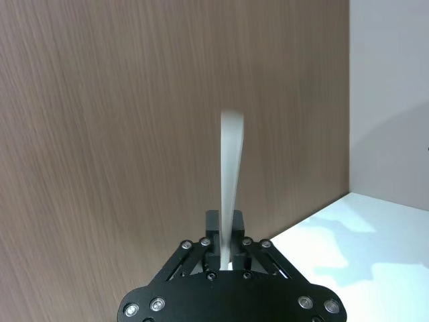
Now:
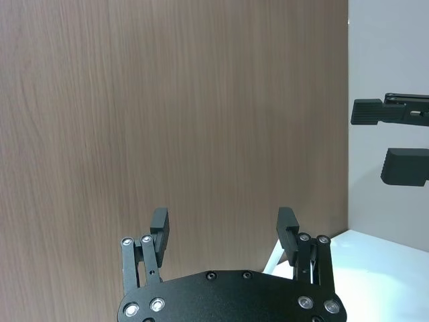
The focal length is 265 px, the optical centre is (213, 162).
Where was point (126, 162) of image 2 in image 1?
[89, 145]
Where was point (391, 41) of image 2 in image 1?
out of view
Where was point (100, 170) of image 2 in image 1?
[59, 157]
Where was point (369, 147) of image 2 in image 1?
[372, 103]
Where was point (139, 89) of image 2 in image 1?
[93, 56]
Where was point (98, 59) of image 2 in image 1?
[32, 20]
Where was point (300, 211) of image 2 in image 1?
[297, 179]
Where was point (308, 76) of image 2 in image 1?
[301, 25]
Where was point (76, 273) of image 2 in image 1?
[48, 271]
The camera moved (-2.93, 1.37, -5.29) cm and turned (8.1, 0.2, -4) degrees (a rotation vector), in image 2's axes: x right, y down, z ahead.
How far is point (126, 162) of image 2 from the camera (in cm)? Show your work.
Match in image 1: (89, 145)
Lens distortion: small
With the camera's turn undone = (89, 145) rotated by (-8.1, -0.2, 4) degrees = (88, 174)
Disparity in x = 88 - 126 = -38 px
Pixels from centre = 88 - 213 = -125 px
Depth = (focal length * move right - pixels from centre * move ahead) / disparity = (265 * (-2.93) - (-125) * (-5.29)) / (-38) = (-776.45 - 661.25) / (-38) = -1437.7 / (-38) = 37.8 cm
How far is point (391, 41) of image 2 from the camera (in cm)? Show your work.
Match in image 1: out of view, so can't triangulate
Depth by eye ≈ 56.3 cm
